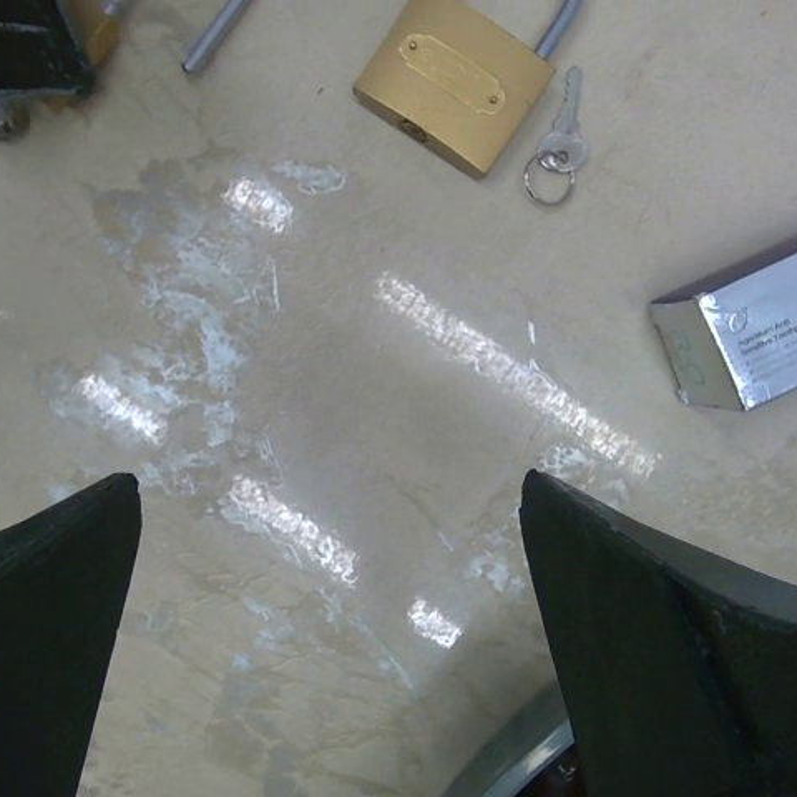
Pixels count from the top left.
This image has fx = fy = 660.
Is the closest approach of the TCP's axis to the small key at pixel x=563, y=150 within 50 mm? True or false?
False

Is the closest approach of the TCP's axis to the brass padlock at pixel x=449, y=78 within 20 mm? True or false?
False

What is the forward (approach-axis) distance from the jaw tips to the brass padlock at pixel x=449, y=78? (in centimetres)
Along where the gripper points, the separation between its tips and the brass padlock at pixel x=449, y=78 is 18.9 cm.

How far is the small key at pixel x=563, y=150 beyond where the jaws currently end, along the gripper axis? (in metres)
The gripper's remaining advance to be level with the small key at pixel x=563, y=150 is 0.178 m.

